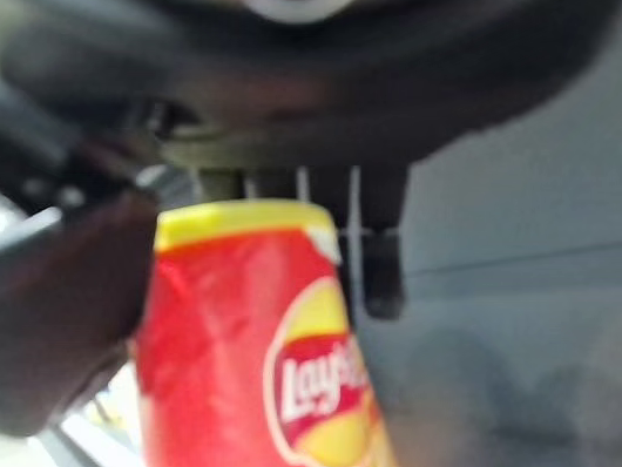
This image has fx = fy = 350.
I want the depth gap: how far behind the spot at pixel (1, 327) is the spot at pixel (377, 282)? 9.9 centimetres.
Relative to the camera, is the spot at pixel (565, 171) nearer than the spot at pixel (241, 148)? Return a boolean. False
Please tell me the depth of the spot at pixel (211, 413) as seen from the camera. 8.3 centimetres.
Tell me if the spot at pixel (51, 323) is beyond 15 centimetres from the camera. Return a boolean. False
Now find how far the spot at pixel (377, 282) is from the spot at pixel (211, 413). 9.9 centimetres.
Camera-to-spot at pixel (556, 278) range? 36.6 centimetres.
